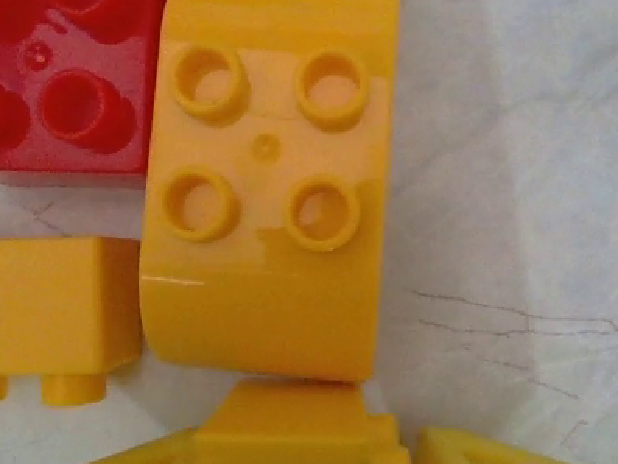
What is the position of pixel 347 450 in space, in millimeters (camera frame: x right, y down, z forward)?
(4, 23, 65)

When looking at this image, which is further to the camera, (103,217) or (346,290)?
(103,217)

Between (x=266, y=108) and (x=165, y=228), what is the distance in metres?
0.020

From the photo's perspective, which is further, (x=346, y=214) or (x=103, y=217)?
(x=103, y=217)

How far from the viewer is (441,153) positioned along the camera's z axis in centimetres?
9.6

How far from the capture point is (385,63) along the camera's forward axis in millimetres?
77

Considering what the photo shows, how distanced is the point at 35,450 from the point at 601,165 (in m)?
0.101

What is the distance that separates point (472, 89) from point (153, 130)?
50 mm

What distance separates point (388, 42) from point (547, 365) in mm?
54

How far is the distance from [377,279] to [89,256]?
0.040m

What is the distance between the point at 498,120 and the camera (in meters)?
0.095

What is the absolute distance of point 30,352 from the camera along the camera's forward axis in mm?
85

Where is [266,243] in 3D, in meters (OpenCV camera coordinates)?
(-0.005, 0.001, 0.078)

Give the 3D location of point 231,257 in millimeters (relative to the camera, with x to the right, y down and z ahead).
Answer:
(-10, 3, 78)

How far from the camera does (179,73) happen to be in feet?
0.257

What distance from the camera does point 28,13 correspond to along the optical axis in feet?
0.272

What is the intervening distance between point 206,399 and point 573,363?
57 mm

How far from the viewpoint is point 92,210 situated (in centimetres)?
10.1

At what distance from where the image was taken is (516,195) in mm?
95

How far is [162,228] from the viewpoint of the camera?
80 millimetres
